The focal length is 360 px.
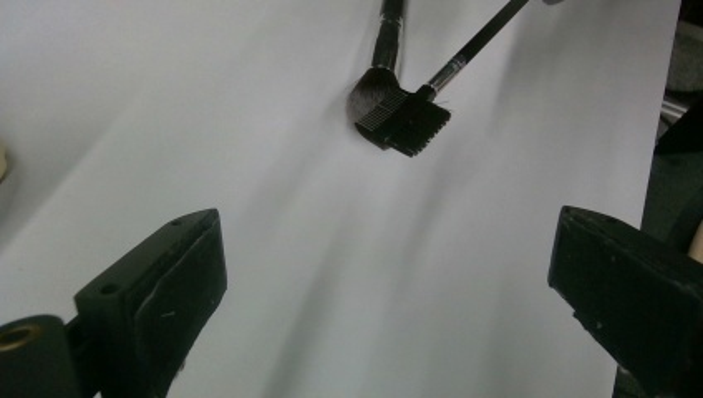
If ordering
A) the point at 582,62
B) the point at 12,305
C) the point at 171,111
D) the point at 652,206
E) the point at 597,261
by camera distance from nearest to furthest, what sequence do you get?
the point at 597,261 → the point at 12,305 → the point at 171,111 → the point at 582,62 → the point at 652,206

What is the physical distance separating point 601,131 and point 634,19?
0.394ft

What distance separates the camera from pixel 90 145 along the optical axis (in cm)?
19.8

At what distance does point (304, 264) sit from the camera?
18.2 centimetres

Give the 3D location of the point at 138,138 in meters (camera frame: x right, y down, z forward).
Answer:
(-0.121, -0.034, 0.202)

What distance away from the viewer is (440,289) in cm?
18.3

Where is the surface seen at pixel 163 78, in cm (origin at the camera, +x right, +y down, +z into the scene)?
(-11.6, -7.4, 21.9)

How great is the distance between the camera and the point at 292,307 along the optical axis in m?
0.174

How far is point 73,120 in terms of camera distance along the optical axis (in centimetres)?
20.3

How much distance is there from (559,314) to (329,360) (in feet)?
0.389

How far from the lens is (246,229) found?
0.612 feet

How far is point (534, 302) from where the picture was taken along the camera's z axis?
0.184 metres

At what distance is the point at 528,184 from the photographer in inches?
8.30

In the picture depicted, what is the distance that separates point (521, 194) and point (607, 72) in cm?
12.8

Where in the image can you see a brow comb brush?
(407, 123)

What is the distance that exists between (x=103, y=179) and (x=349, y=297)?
14.4 cm

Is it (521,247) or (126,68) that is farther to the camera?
(126,68)

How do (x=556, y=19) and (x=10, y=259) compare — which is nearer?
(x=10, y=259)
